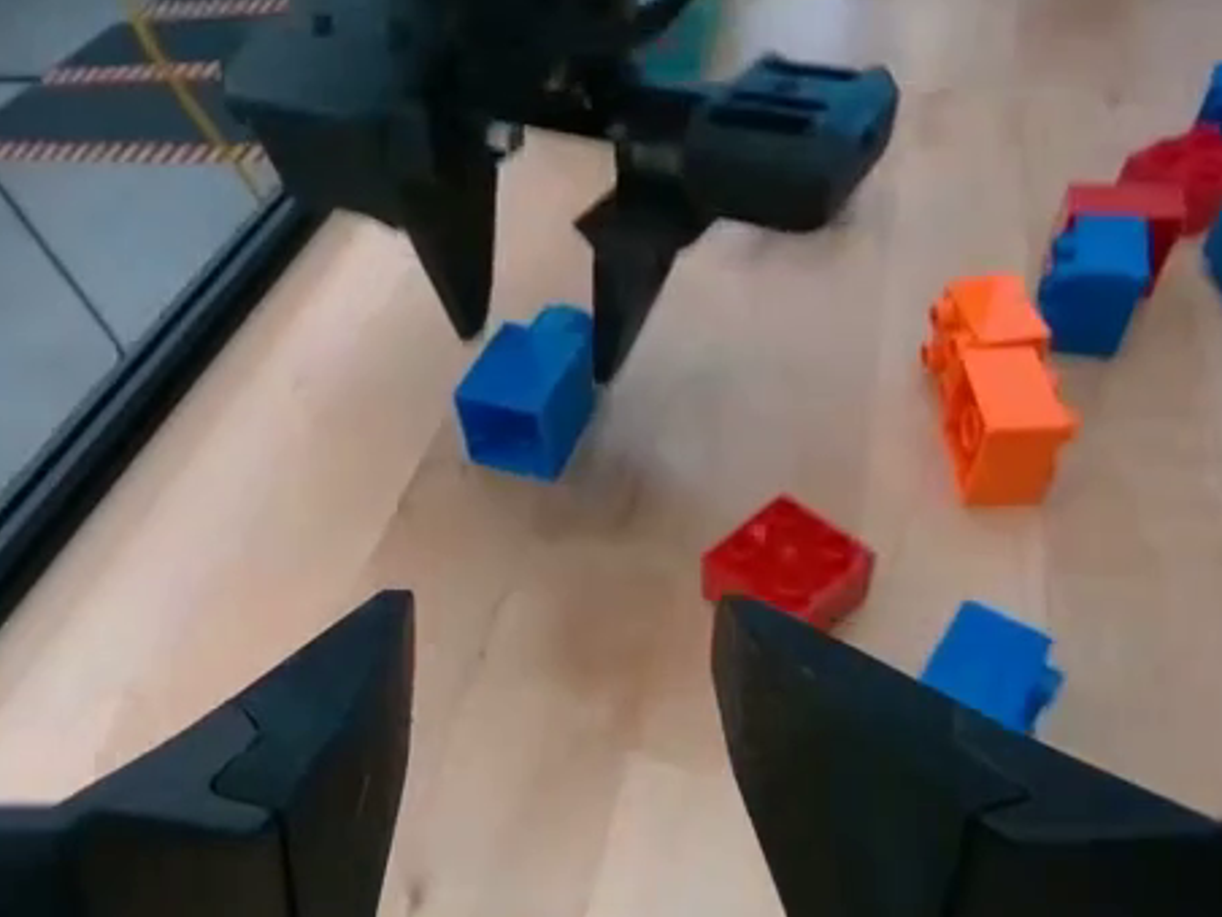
The distance between the camera and the small blue brick at (1093, 282) comes out to 263 millimetres.
The longest side of the small blue brick at (1093, 282) is approximately 43 millimetres.
